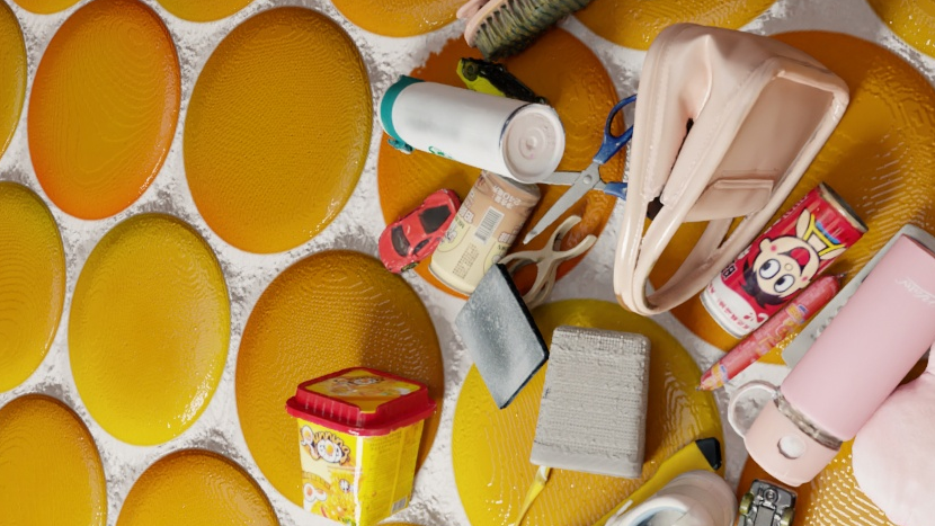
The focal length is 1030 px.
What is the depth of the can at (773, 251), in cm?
81.7
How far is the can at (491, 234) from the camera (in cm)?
95.0
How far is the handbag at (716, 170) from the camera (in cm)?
79.0
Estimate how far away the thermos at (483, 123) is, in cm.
93.1
